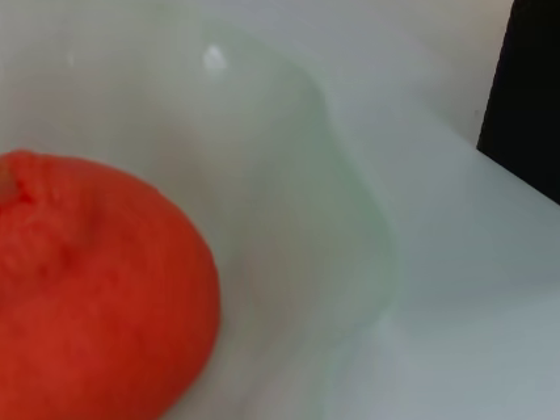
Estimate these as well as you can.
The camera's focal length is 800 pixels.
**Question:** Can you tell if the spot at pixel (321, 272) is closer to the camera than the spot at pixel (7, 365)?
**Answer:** no

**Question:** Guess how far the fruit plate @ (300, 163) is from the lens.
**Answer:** Looks like 0.235 m.

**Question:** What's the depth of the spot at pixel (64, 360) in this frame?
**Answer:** 0.178 m.

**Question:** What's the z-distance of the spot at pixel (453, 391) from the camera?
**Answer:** About 0.235 m from the camera.

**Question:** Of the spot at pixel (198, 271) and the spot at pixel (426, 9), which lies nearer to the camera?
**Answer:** The closer one is the spot at pixel (198, 271).

